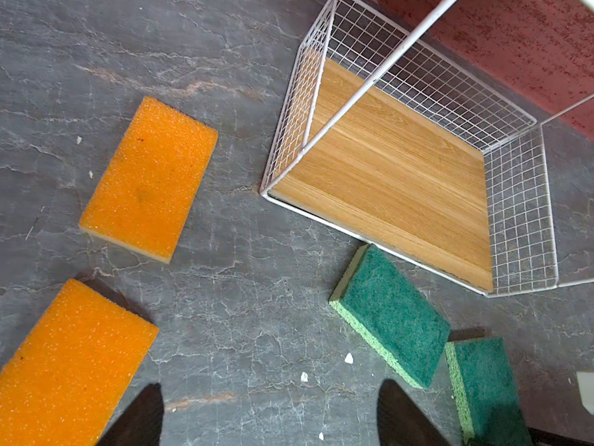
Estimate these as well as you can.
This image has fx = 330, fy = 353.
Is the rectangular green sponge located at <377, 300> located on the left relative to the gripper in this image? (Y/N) N
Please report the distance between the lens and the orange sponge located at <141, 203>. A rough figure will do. around 25 centimetres
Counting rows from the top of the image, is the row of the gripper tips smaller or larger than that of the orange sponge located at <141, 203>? larger
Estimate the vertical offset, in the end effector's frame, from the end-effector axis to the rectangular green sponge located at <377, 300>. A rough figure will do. 12 centimetres down
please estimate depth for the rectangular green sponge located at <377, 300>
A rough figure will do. around 31 centimetres
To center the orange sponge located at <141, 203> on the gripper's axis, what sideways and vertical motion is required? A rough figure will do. 9 centimetres left; 2 centimetres down
